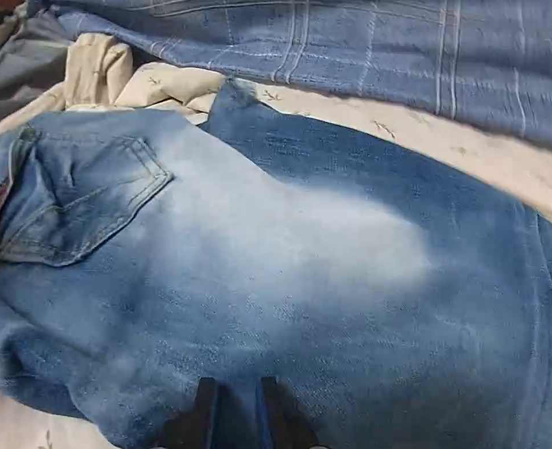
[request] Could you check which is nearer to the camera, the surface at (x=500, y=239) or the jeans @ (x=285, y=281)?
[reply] the jeans @ (x=285, y=281)
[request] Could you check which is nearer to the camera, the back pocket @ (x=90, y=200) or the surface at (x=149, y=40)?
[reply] the back pocket @ (x=90, y=200)
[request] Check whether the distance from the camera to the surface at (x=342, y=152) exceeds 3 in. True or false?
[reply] true
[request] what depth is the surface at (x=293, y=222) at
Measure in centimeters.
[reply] 14.9 cm
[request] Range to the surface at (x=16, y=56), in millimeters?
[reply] 342 mm
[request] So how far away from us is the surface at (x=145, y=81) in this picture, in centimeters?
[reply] 33.9 cm
